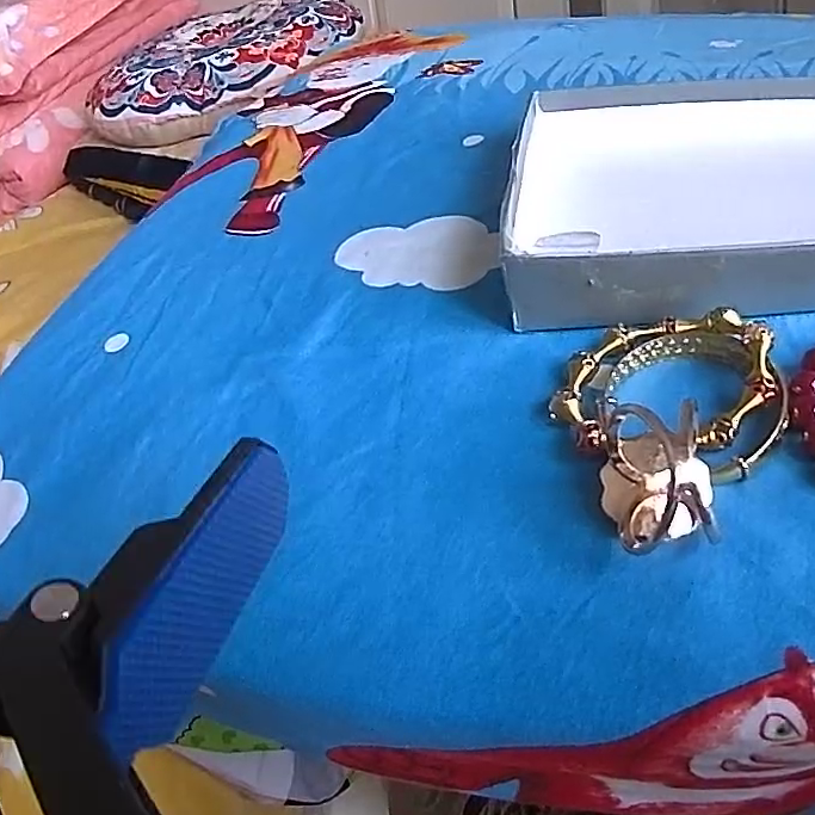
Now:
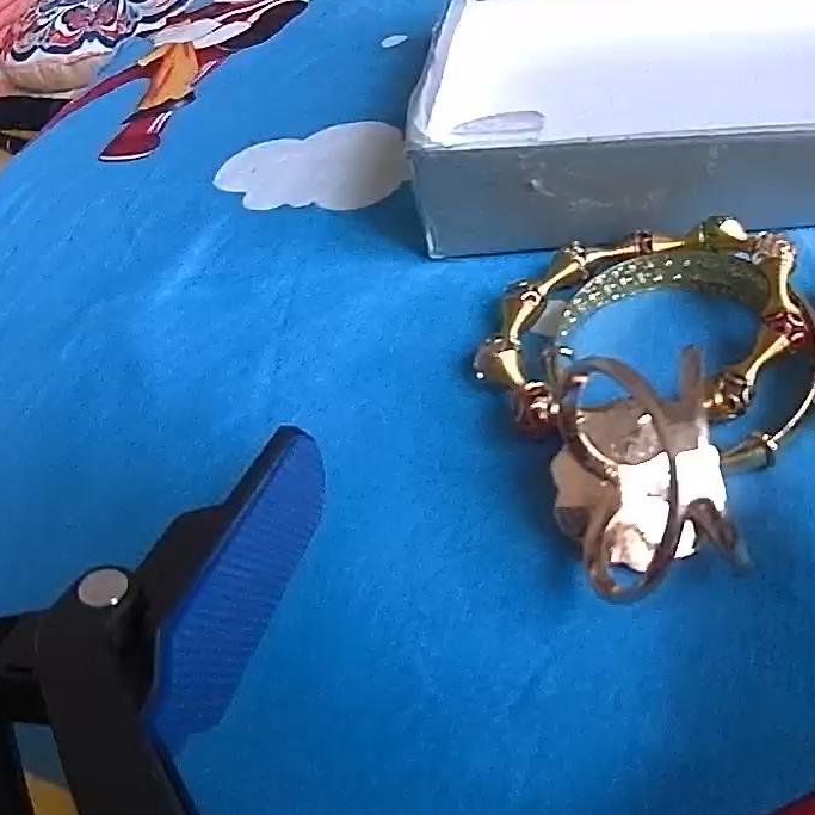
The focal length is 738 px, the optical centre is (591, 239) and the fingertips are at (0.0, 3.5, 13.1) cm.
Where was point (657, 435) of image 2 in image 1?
[666, 457]
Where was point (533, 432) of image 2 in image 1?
[588, 452]
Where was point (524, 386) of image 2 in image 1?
[583, 422]
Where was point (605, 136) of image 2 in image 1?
[642, 251]
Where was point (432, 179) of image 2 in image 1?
[518, 276]
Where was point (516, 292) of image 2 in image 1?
[577, 359]
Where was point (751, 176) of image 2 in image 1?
[749, 276]
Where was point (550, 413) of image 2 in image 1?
[600, 440]
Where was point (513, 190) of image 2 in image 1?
[576, 285]
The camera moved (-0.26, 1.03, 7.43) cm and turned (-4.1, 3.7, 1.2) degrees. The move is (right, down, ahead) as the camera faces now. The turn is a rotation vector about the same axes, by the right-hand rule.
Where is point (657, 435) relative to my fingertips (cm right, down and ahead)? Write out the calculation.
Match in image 1: (666, 457)
Lens distortion: too large to triangulate
Depth by eye ~ 11.8 cm
Right of the camera = (x - centre x) * depth / focal length = (657 - 591) * 11.8 / 738 = 1.1 cm
Down from the camera = (y - centre y) * depth / focal length = (435 - 239) * 11.8 / 738 = 3.1 cm
From the fingertips = (right, down, depth) - fingertips = (1.1, 3.1, 11.8) - (0.0, 3.5, 13.1) = (1.1, -0.4, -1.3) cm
Is that point where the fingertips would close? yes
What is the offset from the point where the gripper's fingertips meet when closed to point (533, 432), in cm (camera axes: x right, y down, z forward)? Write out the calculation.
Match in image 1: (588, 452)
Lens distortion: too large to triangulate
Depth by eye ~ 14.3 cm
Right of the camera = (x - centre x) * depth / focal length = (533 - 591) * 14.3 / 738 = -1.1 cm
Down from the camera = (y - centre y) * depth / focal length = (432 - 239) * 14.3 / 738 = 3.7 cm
From the fingertips = (right, down, depth) - fingertips = (-1.1, 3.7, 14.3) - (0.0, 3.5, 13.1) = (-1.1, 0.2, 1.2) cm
Is that point where the fingertips would close? maybe
